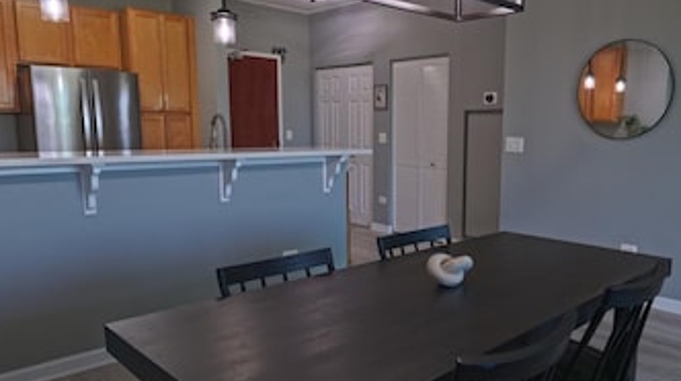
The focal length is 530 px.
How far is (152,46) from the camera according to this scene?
592 centimetres

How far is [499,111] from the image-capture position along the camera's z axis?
197 inches

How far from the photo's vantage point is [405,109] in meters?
6.05

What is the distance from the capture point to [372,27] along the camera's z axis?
6.28 m

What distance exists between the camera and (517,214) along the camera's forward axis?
434 cm

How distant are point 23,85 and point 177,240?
3.09m

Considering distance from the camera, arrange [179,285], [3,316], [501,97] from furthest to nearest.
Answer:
[501,97]
[179,285]
[3,316]

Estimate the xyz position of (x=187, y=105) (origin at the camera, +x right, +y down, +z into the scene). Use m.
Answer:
(-1.58, -0.91, 6.18)

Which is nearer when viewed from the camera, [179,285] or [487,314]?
[487,314]

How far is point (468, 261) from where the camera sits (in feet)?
6.12

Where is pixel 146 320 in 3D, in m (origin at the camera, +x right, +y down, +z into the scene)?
(-0.54, 0.38, 1.65)

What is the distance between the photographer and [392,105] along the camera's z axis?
243 inches

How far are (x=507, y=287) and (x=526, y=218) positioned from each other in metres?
2.64

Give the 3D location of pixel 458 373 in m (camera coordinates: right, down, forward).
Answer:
(0.26, 0.39, 1.11)

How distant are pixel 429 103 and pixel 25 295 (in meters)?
4.08

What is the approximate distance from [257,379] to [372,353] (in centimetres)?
28

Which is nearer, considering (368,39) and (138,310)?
(138,310)

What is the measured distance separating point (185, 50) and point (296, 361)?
538 centimetres

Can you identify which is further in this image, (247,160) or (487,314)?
(247,160)

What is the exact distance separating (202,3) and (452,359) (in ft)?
18.1

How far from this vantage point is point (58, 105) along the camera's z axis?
17.5 ft

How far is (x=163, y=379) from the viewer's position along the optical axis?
4.29 feet

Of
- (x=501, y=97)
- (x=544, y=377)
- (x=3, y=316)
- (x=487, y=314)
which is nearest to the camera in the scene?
(x=544, y=377)
